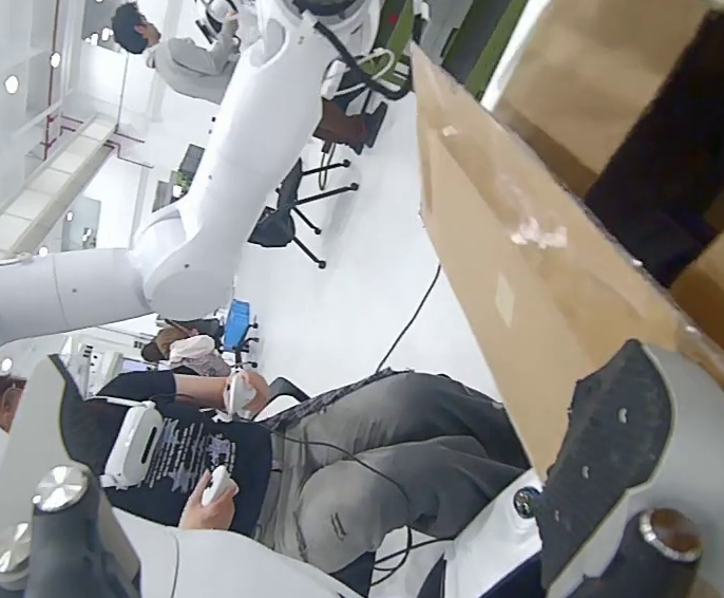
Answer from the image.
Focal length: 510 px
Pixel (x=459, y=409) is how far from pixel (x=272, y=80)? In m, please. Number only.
0.718

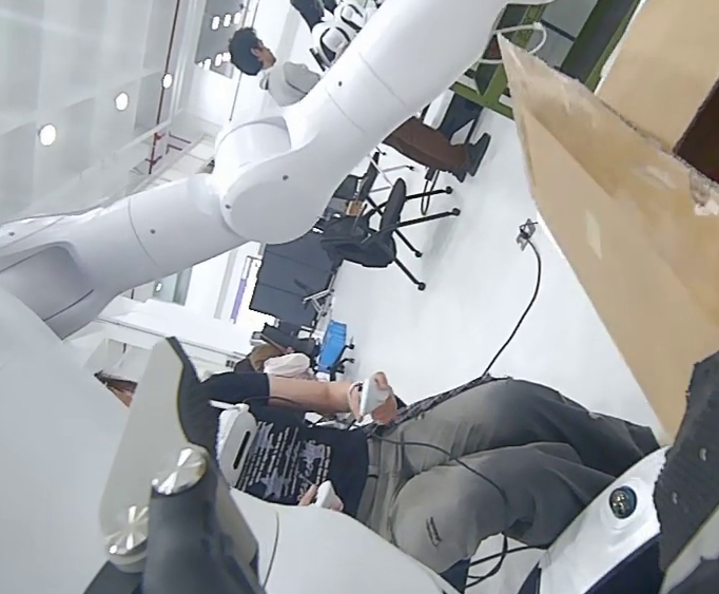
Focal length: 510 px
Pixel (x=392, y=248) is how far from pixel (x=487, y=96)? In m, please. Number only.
1.819

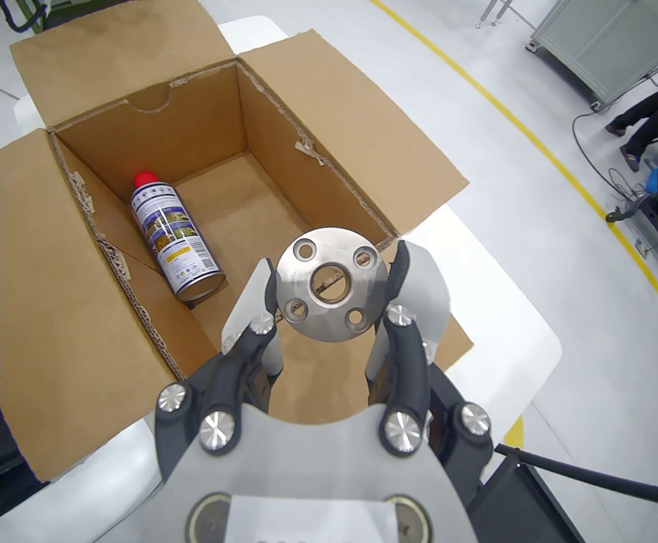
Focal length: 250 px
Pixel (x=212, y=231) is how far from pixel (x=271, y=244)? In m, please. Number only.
0.094

